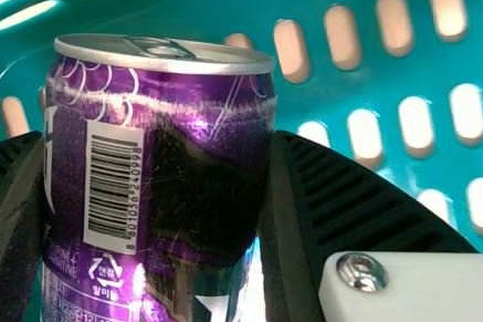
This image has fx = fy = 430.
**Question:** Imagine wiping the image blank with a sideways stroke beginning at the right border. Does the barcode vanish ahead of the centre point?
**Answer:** No.

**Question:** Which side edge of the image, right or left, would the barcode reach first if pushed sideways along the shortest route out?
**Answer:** Left.

